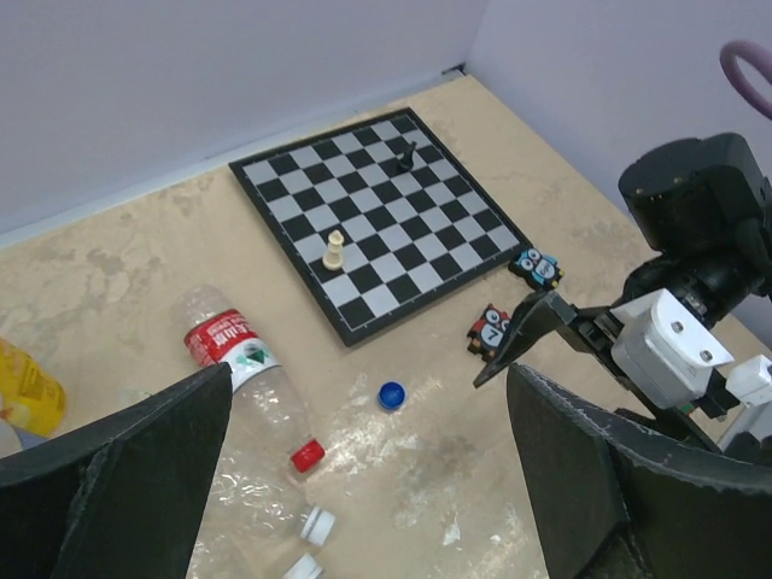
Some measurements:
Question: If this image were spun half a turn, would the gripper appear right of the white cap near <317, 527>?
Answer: no

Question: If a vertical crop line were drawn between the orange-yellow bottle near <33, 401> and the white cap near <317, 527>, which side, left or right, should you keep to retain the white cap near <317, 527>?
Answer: right

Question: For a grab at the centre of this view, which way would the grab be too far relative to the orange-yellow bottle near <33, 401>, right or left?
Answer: right

